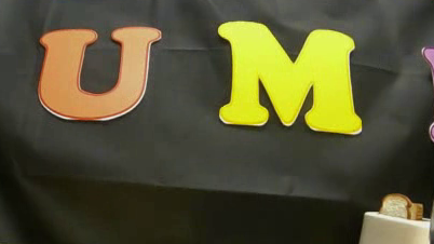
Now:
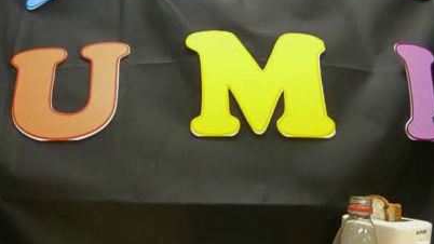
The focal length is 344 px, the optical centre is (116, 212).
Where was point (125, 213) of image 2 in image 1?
[149, 197]
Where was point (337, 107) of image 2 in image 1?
[364, 105]
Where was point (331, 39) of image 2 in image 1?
[361, 38]
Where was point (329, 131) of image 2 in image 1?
[356, 127]
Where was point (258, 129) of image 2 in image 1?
[286, 120]
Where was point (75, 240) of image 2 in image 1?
[94, 222]
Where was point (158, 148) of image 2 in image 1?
[185, 133]
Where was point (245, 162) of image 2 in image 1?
[272, 153]
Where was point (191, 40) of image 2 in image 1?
[224, 29]
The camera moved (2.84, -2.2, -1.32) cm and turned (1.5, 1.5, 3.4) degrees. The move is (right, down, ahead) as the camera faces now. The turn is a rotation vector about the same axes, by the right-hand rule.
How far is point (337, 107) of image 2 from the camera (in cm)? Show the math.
In image 1: (364, 105)
Lens distortion: too large to triangulate
Depth: about 62.9 cm
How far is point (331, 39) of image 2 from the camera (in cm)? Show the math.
In image 1: (361, 38)
Lens distortion: too large to triangulate
Depth: about 61.4 cm
